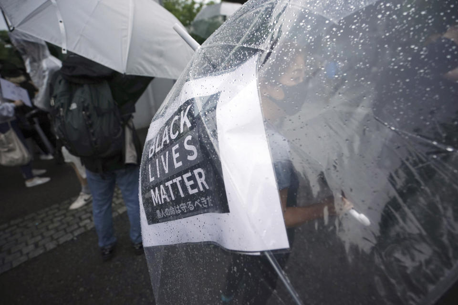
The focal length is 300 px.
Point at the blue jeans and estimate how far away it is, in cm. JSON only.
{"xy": [106, 198], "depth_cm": 212.7}
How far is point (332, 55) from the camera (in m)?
0.728
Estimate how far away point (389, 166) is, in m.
0.684
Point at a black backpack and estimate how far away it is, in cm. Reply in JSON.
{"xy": [87, 118], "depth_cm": 171.6}
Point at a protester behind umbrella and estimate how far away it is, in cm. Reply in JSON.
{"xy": [102, 147], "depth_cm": 178.8}
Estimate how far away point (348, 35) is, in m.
0.719
